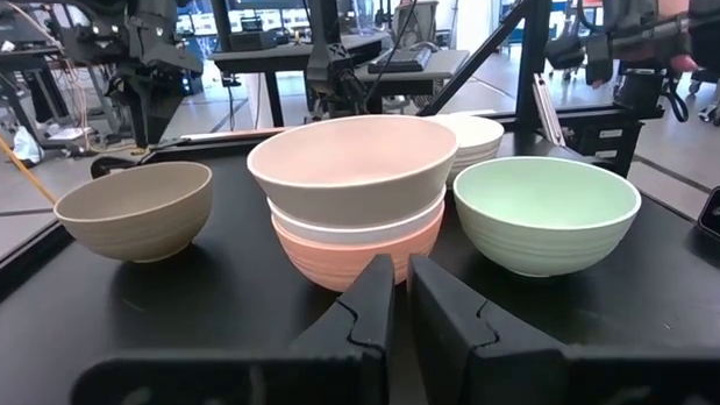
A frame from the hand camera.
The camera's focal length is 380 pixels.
**Question:** From the camera's point of view, is the point at x=258, y=196 or the point at x=325, y=161 farther away?
**Answer:** the point at x=258, y=196

**Question:** What distance separates the point at x=397, y=71 from the camera?
**Answer:** 109.7 cm

**Question:** whether the point at x=697, y=198 is farther from the viewer than the point at x=360, y=140
(yes/no)
**Answer:** yes

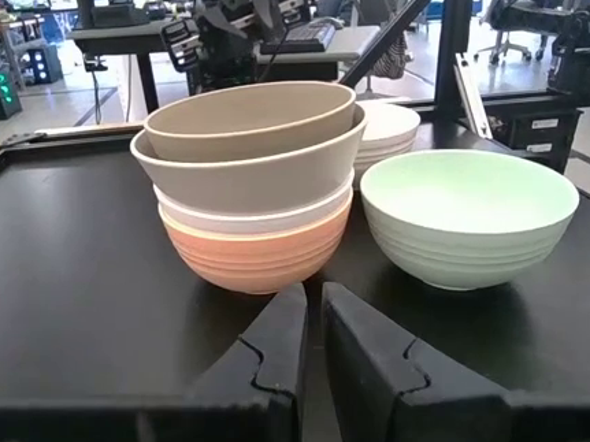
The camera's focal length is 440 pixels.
**Question:** From the camera's point of view, is the point at x=71, y=382 or the point at x=112, y=22 farther away?
**Answer:** the point at x=112, y=22

**Question:** What distance separates the point at x=214, y=95 from the camera?
**Answer:** 36.2 cm

**Question:** whether the point at x=315, y=407 is farther from the viewer than the point at x=586, y=174
(yes/no)
**Answer:** no

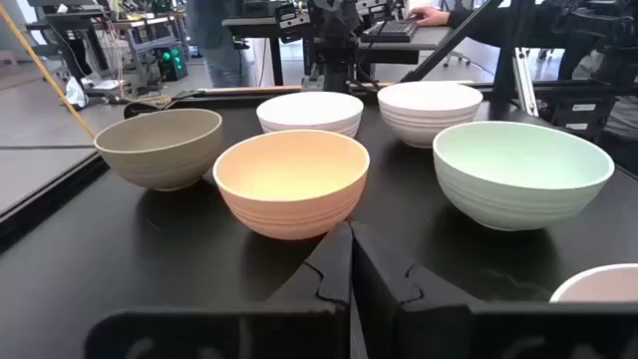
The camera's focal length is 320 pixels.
**Question:** From the camera's point of view, is the point at x=582, y=18 or the point at x=28, y=99 farther away?
**Answer:** the point at x=28, y=99

**Question:** What distance separates the point at x=484, y=157 from the camera?
**Answer:** 37.8 cm

**Question:** whether the point at x=188, y=288 is farther from the viewer than the point at x=156, y=194
(yes/no)
**Answer:** no

